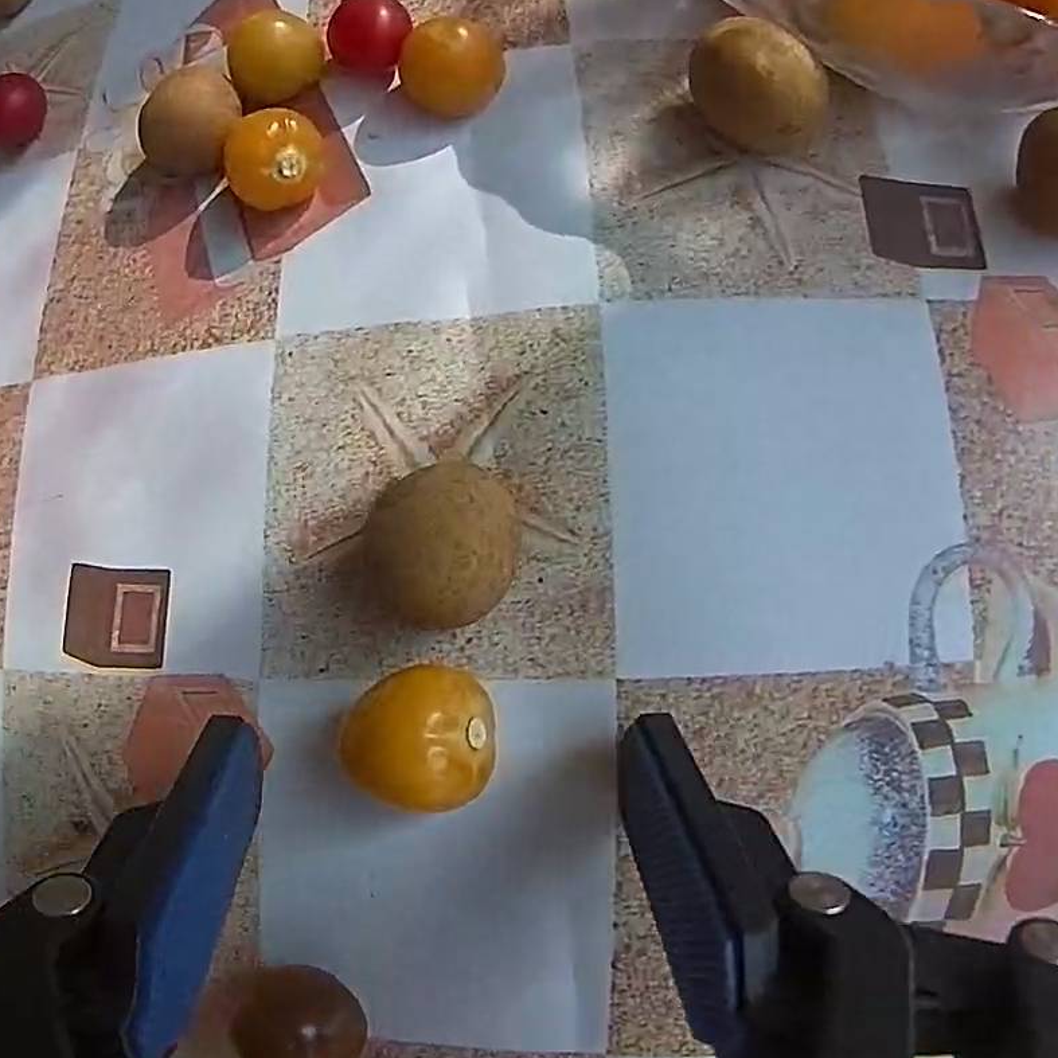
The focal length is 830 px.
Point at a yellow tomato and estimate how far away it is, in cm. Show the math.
Pixel: (414, 737)
Edges: (338, 739), (495, 739)
Span in the image = 495 − 338 = 157 px
Physical span ≈ 2.4 cm
Distance from the camera = focal length × physical span / span in the image = 830 × 2.4 / 157 = 12.7 cm
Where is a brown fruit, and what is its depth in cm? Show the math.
Pixel: (442, 541)
Edges: (416, 469), (474, 623)
Span in the image = √((474 − 416)² + (623 − 469)²) = 165 px
Physical span ≈ 2.5 cm
Distance from the camera = focal length × physical span / span in the image = 830 × 2.5 / 165 = 12.6 cm
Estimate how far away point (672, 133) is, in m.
0.148
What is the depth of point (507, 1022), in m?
0.124
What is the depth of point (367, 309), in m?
0.156
